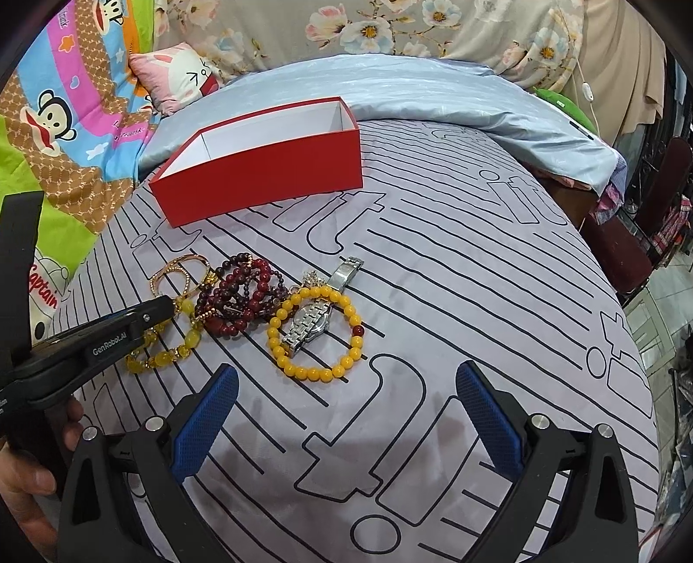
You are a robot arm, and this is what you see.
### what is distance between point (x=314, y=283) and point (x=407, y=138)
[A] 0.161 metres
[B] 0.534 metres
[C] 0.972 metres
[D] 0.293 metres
[D]

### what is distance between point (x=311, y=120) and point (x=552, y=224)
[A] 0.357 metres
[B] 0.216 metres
[A]

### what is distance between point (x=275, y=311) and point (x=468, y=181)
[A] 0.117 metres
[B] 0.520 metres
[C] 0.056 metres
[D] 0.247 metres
[D]

